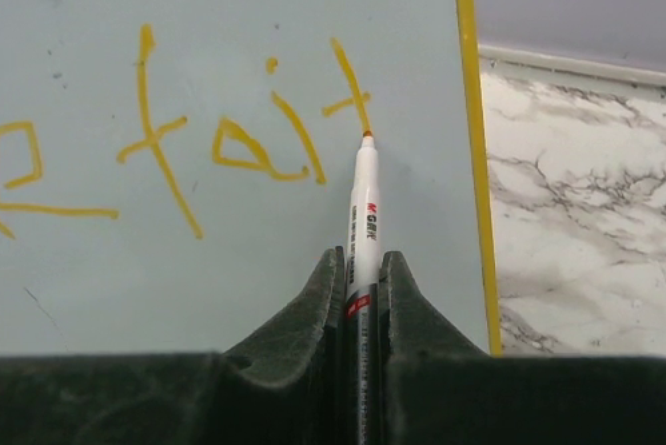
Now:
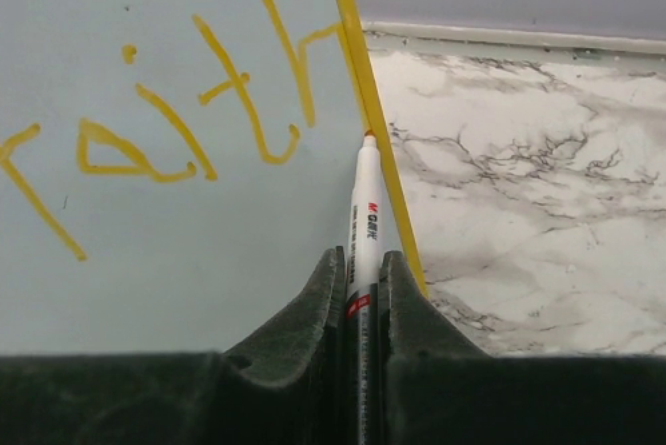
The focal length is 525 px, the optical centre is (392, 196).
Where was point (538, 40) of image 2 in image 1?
[626, 75]
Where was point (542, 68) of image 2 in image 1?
[628, 103]
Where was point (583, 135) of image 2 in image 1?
[664, 173]
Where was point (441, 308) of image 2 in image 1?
[502, 322]
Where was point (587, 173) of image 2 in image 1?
[664, 211]
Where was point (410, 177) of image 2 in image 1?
hidden
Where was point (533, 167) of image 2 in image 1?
[608, 199]
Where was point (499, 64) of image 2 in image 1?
[585, 95]
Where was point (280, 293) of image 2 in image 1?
hidden
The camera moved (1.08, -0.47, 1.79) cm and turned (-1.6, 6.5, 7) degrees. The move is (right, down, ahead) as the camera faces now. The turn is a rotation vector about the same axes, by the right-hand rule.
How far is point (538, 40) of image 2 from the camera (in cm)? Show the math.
In image 1: (626, 75)
Lens distortion: small
Without the rotation = (626, 75) rotated by (1.6, -6.5, -7) degrees = (543, 42)
Parallax in x = 543 - 538 = 5 px, too small to triangulate
Estimated depth ≈ 44.9 cm
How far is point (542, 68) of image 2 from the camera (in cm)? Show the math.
In image 1: (628, 103)
Lens distortion: small
Without the rotation = (628, 103) rotated by (1.6, -6.5, -7) degrees = (548, 68)
Parallax in x = 548 - 542 = 6 px, too small to triangulate
Estimated depth ≈ 42.8 cm
